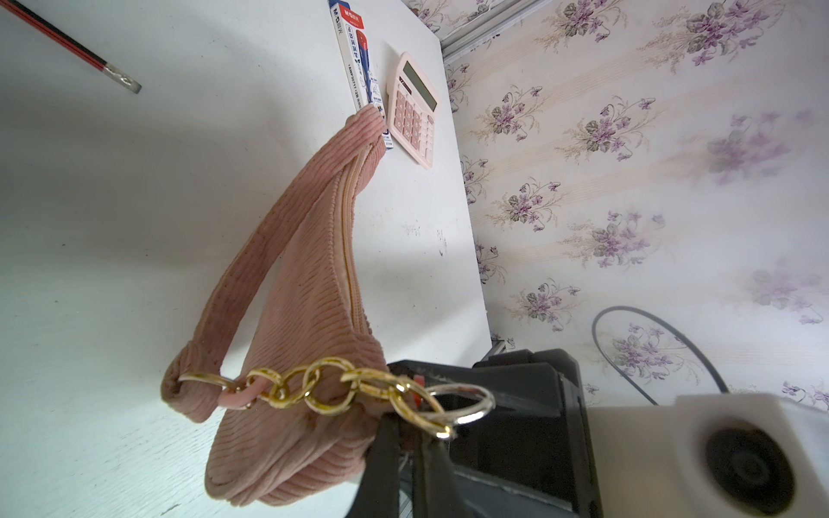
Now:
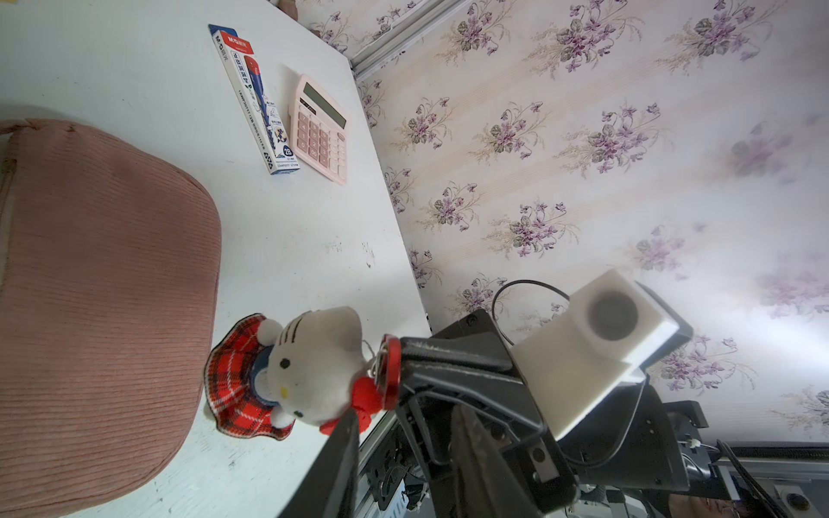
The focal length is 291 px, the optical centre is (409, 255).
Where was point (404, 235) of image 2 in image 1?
[473, 227]
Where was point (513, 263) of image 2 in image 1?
[590, 273]
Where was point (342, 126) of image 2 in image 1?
[432, 108]
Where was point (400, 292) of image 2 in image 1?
[464, 284]
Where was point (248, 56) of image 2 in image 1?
[359, 30]
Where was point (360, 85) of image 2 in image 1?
[447, 68]
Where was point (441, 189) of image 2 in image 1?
[518, 184]
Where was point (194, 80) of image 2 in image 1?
[313, 52]
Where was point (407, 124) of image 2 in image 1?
[491, 112]
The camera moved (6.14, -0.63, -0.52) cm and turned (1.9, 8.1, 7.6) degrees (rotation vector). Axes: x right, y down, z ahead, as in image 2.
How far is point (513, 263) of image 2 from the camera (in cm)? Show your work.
Match in image 1: (590, 273)
Lens distortion: small
With the camera's turn undone = (590, 273) rotated by (-1.9, -8.1, -7.6) degrees = (539, 261)
Parallax in x = 539 − 513 = 26 px
Pixels from centre = 539 − 409 = 130 px
Depth = (focal length × move right − pixels from centre × move ahead) / parallax = (291 × 6.14 − 130 × (-0.52)) / 26 = (1786.74 − (-67.6)) / 26 = 1854.34 / 26 = 71.3 cm
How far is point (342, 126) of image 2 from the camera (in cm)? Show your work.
Match in image 1: (432, 108)
Lens distortion: small, but non-square pixels can throw off triangulation
Depth ≈ 55.6 cm
